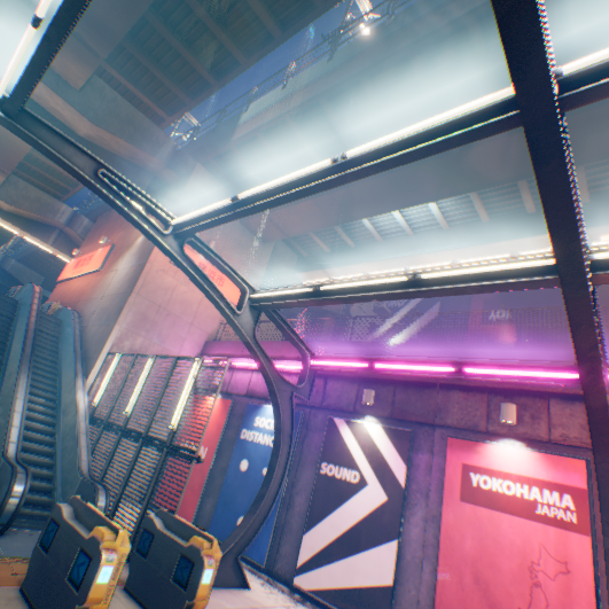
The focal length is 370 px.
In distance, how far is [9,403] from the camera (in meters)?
10.1

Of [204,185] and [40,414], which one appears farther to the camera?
[204,185]

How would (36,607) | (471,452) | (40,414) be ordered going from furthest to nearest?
(40,414)
(471,452)
(36,607)

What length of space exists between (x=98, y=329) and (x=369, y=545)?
13.0 meters

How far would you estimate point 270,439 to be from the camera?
12508 mm

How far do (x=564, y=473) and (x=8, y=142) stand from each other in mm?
26398

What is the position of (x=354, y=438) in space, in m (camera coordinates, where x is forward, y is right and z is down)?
(10.78, 1.39, 3.79)

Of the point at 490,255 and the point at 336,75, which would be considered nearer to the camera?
the point at 336,75

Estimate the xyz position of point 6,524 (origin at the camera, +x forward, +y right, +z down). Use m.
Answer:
(7.52, -6.24, 4.58)

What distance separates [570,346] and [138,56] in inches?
675

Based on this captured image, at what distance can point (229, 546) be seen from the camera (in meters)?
8.97

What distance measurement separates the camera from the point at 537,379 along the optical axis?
8132 mm

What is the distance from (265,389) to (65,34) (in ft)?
38.4

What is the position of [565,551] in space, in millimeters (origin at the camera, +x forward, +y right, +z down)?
(7370, 4807, 4538)

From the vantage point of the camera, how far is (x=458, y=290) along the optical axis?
6722 millimetres

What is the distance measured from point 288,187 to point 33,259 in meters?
44.6

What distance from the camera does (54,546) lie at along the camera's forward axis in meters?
5.81

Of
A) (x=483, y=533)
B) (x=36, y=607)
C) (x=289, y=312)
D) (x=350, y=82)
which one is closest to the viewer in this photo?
(x=36, y=607)

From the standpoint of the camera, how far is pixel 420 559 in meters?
8.73

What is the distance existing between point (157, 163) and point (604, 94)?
682 inches

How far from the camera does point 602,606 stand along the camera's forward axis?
6922 millimetres

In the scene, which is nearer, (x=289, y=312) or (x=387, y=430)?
(x=387, y=430)

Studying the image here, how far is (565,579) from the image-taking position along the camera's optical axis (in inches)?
284
